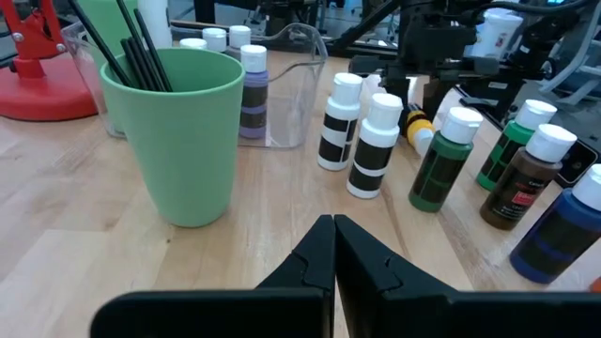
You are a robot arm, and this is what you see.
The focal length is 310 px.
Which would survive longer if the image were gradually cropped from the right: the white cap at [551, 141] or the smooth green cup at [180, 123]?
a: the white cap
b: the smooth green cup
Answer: b
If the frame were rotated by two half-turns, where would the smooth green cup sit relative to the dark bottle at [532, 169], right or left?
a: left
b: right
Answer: a
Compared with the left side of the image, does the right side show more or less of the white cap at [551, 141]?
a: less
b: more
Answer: b
